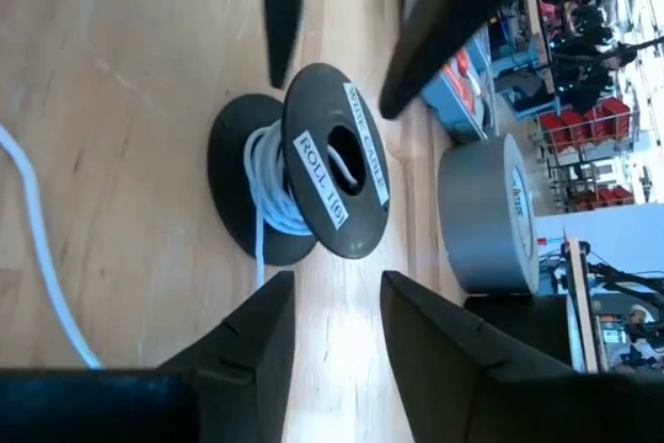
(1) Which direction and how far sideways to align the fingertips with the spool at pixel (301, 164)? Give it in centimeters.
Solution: 1.1 cm to the left
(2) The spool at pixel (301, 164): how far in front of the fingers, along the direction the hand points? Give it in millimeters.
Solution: 19 mm
